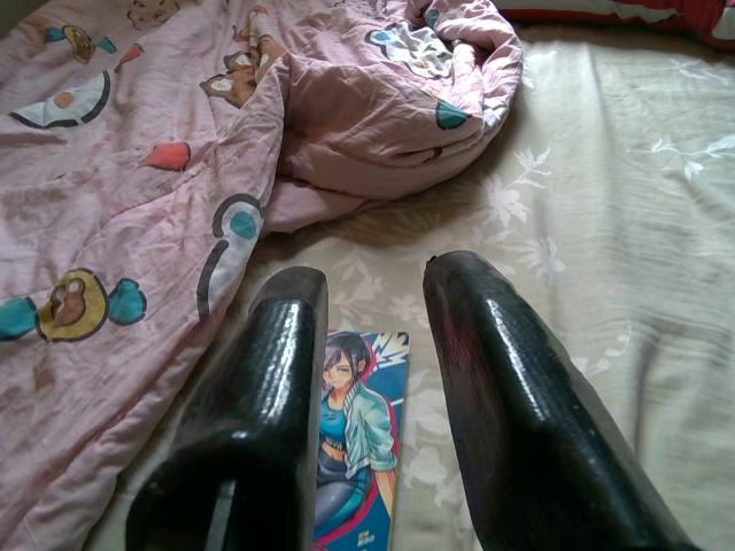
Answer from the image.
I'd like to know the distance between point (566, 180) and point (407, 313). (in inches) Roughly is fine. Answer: Approximately 11in.
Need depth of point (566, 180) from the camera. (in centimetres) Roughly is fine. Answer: It's 53cm away.
